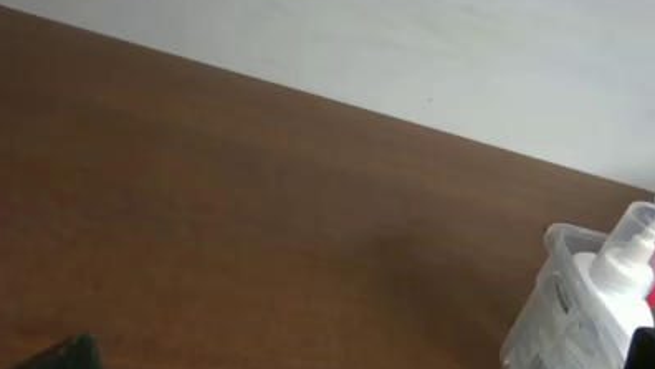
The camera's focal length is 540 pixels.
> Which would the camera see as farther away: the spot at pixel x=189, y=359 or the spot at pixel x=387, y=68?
the spot at pixel x=387, y=68
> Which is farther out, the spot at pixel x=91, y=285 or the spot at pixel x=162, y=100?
the spot at pixel x=162, y=100
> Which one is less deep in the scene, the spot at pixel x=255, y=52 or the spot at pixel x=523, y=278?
the spot at pixel x=523, y=278
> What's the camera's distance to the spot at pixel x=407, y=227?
0.452 metres
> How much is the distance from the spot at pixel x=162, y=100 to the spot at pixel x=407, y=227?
0.257 metres
